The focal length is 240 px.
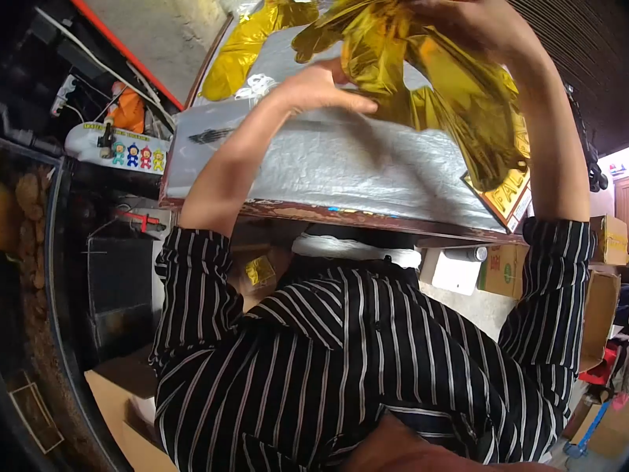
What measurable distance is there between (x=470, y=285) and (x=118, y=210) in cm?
187.9

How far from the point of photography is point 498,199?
0.402m

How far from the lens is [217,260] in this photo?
0.282 meters

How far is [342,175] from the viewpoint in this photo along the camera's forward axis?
0.450 metres

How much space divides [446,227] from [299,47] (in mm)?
544

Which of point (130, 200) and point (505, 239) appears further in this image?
point (130, 200)

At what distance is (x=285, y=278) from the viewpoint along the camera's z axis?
59.0 centimetres

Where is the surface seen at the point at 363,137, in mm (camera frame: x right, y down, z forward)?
(97, -199, 457)

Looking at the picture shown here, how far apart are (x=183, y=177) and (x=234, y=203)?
25.4cm

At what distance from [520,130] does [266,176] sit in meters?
0.422

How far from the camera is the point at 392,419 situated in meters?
0.147

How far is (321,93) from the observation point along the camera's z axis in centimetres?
26.8

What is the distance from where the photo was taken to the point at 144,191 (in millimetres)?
1037

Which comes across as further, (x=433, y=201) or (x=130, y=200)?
(x=130, y=200)

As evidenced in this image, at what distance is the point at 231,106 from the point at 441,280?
1.009m

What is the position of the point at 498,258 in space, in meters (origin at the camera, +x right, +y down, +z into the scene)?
(0.886, 0.112, 0.926)

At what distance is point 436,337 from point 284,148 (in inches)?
16.43

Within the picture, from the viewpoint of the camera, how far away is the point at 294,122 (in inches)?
18.29

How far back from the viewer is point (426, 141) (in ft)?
1.445

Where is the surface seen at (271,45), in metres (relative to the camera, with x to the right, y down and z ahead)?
(-0.124, -0.506, 0.493)
